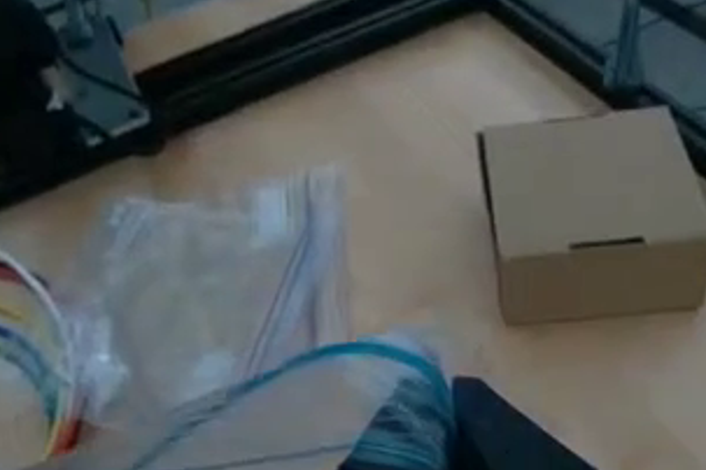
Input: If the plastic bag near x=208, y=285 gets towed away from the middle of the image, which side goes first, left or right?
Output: left
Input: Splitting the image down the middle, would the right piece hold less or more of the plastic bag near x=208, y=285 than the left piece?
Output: less
